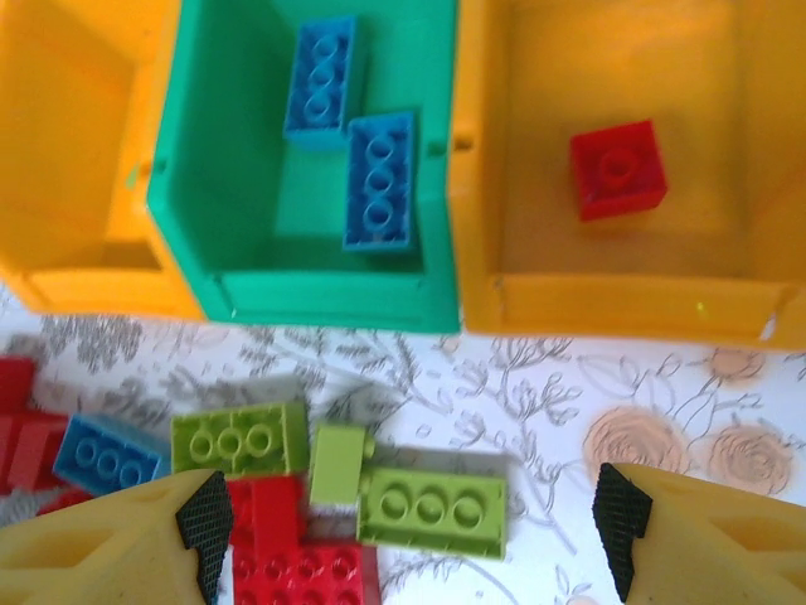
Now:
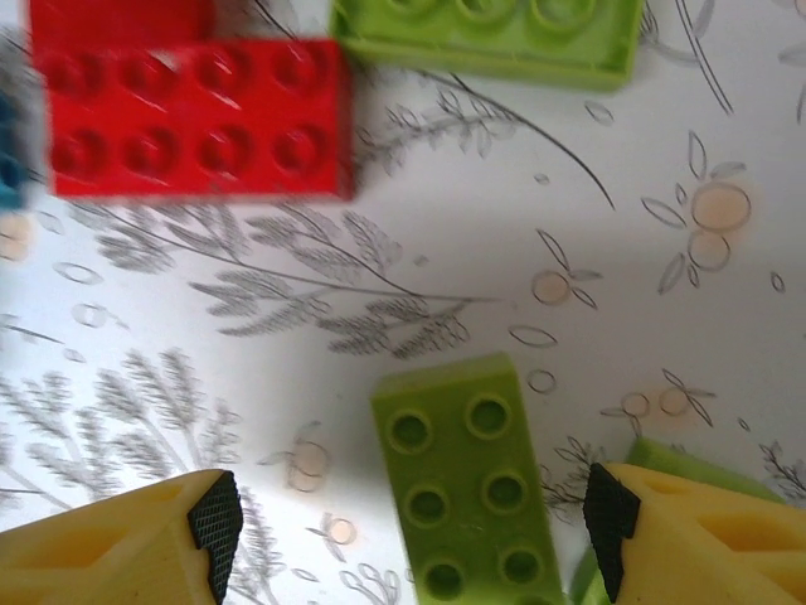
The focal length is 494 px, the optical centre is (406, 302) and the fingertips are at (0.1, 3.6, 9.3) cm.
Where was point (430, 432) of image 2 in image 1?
out of view
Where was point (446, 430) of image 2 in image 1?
out of view
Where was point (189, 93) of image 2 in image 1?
[293, 577]
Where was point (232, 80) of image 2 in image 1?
[313, 570]
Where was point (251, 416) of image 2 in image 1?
out of view
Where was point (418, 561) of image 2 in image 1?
out of view
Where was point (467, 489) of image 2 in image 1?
out of view
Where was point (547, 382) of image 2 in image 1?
out of view
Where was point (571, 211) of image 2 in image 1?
out of view
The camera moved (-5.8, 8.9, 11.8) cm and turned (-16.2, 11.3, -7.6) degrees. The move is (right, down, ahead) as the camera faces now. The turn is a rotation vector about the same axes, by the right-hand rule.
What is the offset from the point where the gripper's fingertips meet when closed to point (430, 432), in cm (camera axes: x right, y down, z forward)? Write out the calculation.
In image 1: out of view, so can't triangulate
Depth ≈ 9.9 cm
Right of the camera = (x - centre x) × depth / focal length = (430 - 406) × 9.9 / 494 = 0.5 cm
Down from the camera = (y - centre y) × depth / focal length = (432 - 302) × 9.9 / 494 = 2.6 cm
From the fingertips = (right, down, depth) - fingertips = (0.5, 2.6, 9.9) - (0.1, 3.6, 9.3) = (0.4, -1.0, 0.6) cm
Between the fingers? maybe
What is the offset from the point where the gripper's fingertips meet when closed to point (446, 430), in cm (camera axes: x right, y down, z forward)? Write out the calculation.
In image 1: out of view, so can't triangulate
Depth ≈ 10.0 cm
Right of the camera = (x - centre x) × depth / focal length = (446 - 406) × 10.0 / 494 = 0.8 cm
Down from the camera = (y - centre y) × depth / focal length = (430 - 302) × 10.0 / 494 = 2.6 cm
From the fingertips = (right, down, depth) - fingertips = (0.8, 2.6, 10.0) - (0.1, 3.6, 9.3) = (0.7, -1.0, 0.7) cm
Between the fingers? maybe
